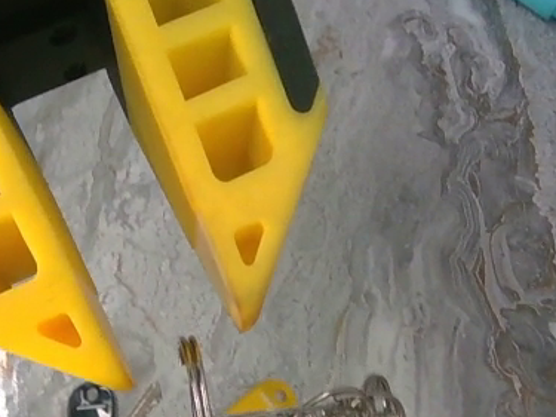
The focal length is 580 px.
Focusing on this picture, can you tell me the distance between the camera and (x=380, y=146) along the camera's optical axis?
34.5cm

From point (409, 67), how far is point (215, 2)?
0.30m

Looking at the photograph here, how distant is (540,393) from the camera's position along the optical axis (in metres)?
0.28

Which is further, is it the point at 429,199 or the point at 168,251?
the point at 429,199

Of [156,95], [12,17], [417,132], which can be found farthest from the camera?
[417,132]

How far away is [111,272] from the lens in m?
0.29

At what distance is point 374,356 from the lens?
0.933 ft

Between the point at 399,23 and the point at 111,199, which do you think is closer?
the point at 111,199

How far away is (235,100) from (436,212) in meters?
0.26

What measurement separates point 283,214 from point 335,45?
308 millimetres

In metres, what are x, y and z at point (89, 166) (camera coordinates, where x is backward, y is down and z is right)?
(-0.320, -0.024, -0.106)

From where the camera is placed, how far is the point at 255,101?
0.300 feet

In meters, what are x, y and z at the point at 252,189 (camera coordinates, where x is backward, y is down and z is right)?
(-0.090, -0.003, -0.004)

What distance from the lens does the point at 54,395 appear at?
0.26 meters

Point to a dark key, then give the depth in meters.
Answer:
(89, 411), 0.255 meters

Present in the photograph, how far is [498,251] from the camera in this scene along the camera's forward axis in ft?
1.05

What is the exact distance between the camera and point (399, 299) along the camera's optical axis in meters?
0.30

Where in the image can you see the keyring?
(197, 389)

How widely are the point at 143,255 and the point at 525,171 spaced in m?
0.22
